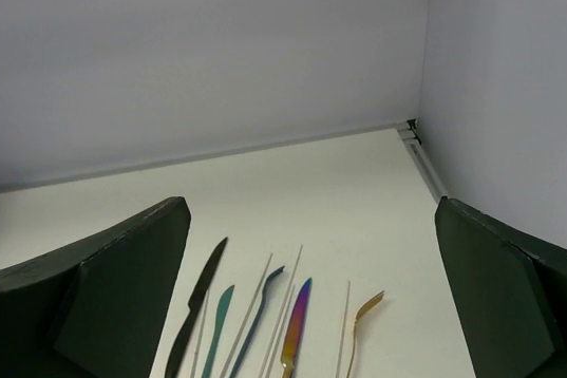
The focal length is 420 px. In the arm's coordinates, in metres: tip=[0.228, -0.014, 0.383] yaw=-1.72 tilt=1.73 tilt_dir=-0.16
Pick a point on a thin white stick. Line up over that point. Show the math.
Thin white stick: at (224, 371)
Going straight down, the gripper lands: below the image
Offset right in the image ≈ -0.134 m
Offset up in the image ≈ 0.101 m
Image right, in the arm's axes = (cos(yaw), sin(yaw)) = (cos(-1.72), sin(-1.72)) = (-0.149, -0.989)
Image up, in the arm's axes = (-sin(yaw), cos(yaw)) = (0.989, -0.149)
Move = offset right × image right + offset up × image up = -0.134 × (-0.149, -0.989) + 0.101 × (0.989, -0.149) = (0.120, 0.117) m
New position = tip + move = (0.228, -0.014) + (0.120, 0.117) = (0.348, 0.103) m
Length of the move = √(0.120² + 0.117²) = 0.168 m
Lined up already (within 0.02 m)? 0.168 ≥ 0.02, so no
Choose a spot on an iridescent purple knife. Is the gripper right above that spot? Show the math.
Iridescent purple knife: at (295, 332)
Going straight down, the gripper lands: below the image
Offset right in the image ≈ -0.052 m
Offset up in the image ≈ 0.145 m
Image right, in the arm's axes = (cos(yaw), sin(yaw)) = (cos(-1.72), sin(-1.72)) = (-0.149, -0.989)
Image up, in the arm's axes = (-sin(yaw), cos(yaw)) = (0.989, -0.149)
Move = offset right × image right + offset up × image up = -0.052 × (-0.149, -0.989) + 0.145 × (0.989, -0.149) = (0.151, 0.030) m
New position = tip + move = (0.228, -0.014) + (0.151, 0.030) = (0.379, 0.016) m
Length of the move = √(0.151² + 0.030²) = 0.154 m
Lined up (within 0.02 m)? 0.154 ≥ 0.02, so no
